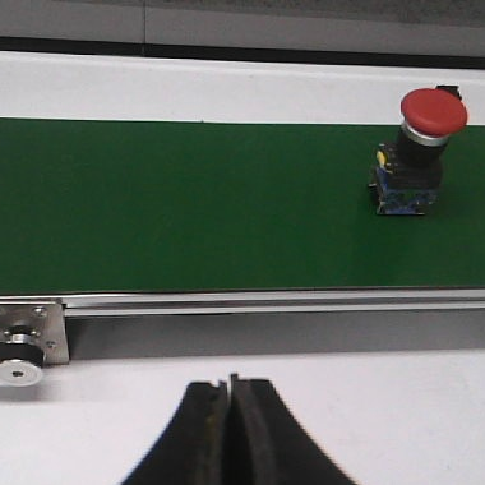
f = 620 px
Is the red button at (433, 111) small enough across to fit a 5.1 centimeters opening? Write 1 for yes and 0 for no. 1
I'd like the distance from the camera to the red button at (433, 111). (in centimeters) 36.2 centimeters
